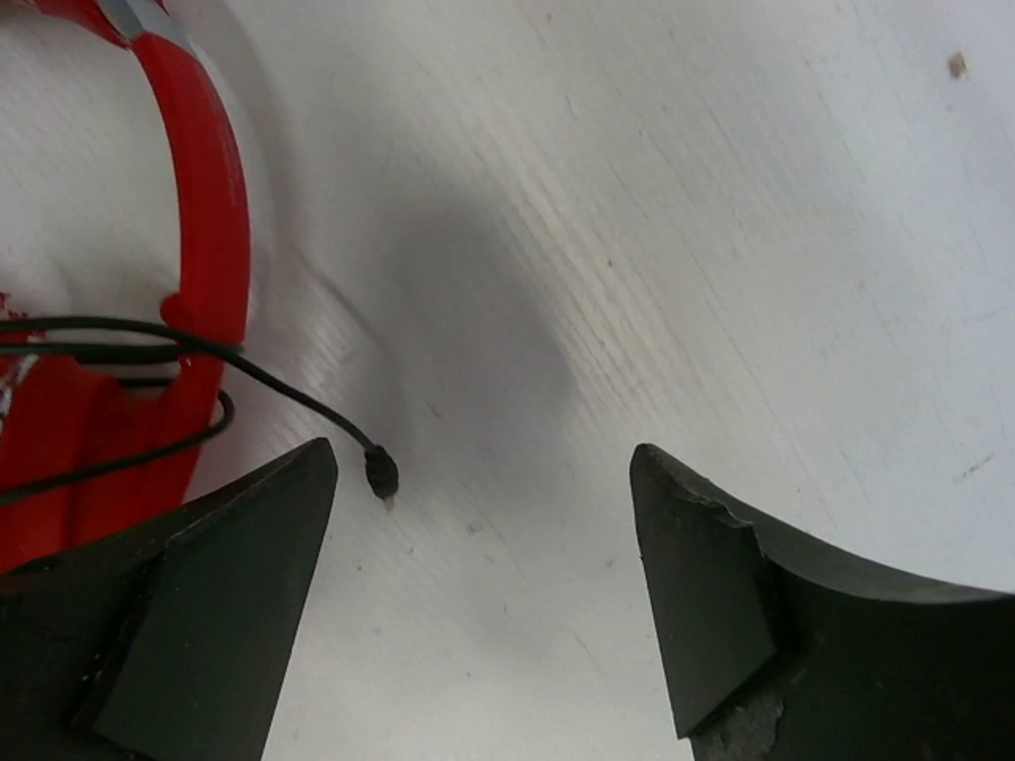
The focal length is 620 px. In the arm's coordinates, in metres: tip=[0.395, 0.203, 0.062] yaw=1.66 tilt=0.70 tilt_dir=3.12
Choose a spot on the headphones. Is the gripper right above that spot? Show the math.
Headphones: pixel (97, 452)
Spot straight below the gripper: (474, 417)
Offset right in the image: about -0.084 m
Offset up in the image: about 0.005 m, ignoring height (the point only appears below the landing spot because of the viewpoint)
Image right, in the arm's axes = (cos(yaw), sin(yaw)) = (cos(1.66), sin(1.66)) = (-0.089, 0.996)
Image up, in the arm's axes = (-sin(yaw), cos(yaw)) = (-0.996, -0.089)
Move = offset right * image right + offset up * image up = -0.084 * (-0.089, 0.996) + 0.005 * (-0.996, -0.089) = (0.002, -0.084) m
Target = tip + move = (0.395, 0.203) + (0.002, -0.084) = (0.397, 0.119) m
Length of the move = sqrt(0.002^2 + (-0.084)^2) = 0.084 m
Lined up (within 0.02 m)? 0.084 >= 0.02, so no
